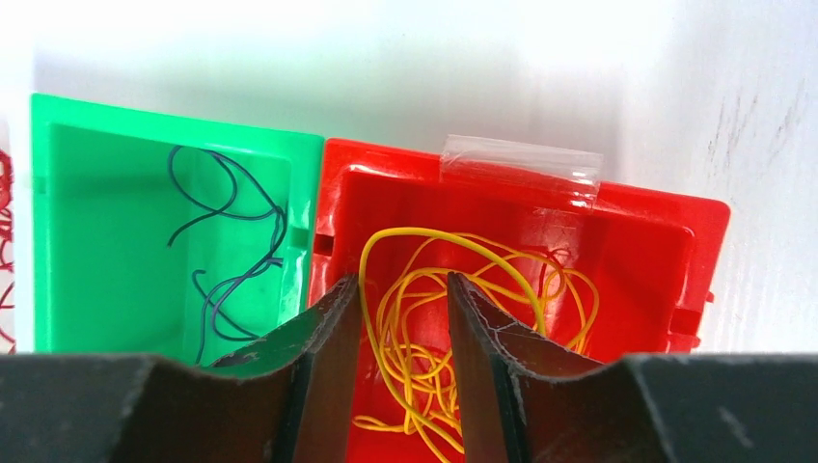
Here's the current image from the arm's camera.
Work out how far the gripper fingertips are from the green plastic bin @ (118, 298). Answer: Estimated at 14.6 centimetres.
